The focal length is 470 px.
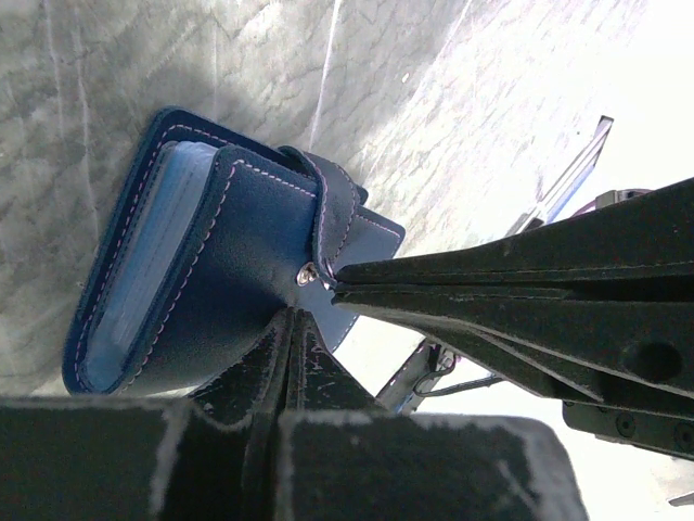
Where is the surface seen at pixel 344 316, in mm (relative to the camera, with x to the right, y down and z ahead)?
(-1, 22, 182)

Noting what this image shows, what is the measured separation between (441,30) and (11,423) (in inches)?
7.65

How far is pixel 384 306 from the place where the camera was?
5.13 inches

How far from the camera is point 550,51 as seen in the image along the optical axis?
29.7cm

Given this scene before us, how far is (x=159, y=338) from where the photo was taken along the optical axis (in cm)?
10.4

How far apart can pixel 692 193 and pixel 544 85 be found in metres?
0.25

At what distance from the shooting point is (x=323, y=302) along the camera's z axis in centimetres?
16.3

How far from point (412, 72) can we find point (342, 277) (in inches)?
3.68

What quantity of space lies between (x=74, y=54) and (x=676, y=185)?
12.2cm

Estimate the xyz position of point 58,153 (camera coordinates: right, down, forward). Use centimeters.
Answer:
(-5.9, -2.2, 9.1)

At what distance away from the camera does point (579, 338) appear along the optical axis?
104mm

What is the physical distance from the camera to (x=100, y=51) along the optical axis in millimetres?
89

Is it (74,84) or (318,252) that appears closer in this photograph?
(74,84)

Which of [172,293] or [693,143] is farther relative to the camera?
[693,143]

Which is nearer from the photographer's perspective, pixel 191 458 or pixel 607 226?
pixel 191 458

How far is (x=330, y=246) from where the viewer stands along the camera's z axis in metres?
0.14

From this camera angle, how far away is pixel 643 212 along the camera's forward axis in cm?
10.2

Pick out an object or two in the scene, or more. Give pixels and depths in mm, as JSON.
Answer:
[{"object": "card holder", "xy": [182, 255], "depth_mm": 99}]
